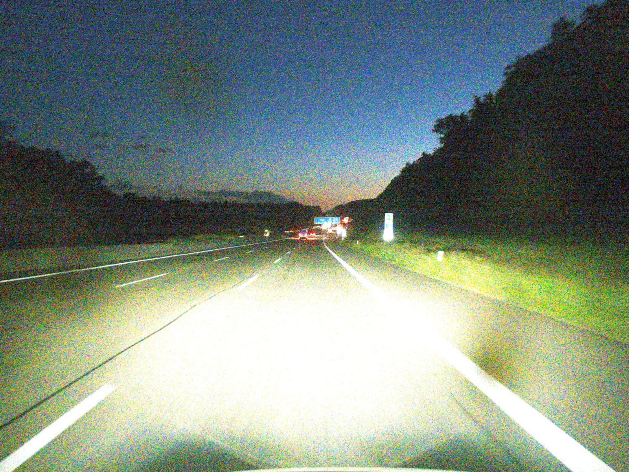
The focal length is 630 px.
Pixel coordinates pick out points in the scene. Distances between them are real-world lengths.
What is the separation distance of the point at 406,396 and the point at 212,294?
1123 centimetres

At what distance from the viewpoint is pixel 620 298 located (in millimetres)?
11568

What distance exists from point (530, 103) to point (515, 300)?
98.6 feet

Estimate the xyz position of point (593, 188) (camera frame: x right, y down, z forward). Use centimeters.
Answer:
(1171, -189, 2645)

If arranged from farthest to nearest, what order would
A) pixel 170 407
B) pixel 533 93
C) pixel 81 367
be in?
pixel 533 93
pixel 81 367
pixel 170 407

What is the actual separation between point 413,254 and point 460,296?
1691cm

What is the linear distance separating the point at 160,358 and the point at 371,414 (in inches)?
137

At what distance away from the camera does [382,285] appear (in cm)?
2061

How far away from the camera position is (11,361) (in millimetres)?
7719

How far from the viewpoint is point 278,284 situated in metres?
20.9

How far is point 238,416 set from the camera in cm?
542

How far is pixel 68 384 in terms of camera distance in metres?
6.63

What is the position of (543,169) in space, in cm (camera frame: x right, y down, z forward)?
(1424, -392, 3926)

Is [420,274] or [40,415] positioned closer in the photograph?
[40,415]

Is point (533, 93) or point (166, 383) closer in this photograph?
point (166, 383)

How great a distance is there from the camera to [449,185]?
7175 cm

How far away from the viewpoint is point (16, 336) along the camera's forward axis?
9.61m

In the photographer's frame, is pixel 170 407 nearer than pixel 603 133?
Yes

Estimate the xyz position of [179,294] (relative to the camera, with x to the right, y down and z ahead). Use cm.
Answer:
(-352, 145, 1655)

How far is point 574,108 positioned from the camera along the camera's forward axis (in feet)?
114

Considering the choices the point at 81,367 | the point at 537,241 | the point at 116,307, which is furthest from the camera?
the point at 537,241

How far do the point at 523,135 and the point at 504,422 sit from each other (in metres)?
40.8

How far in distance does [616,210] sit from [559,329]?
412 inches
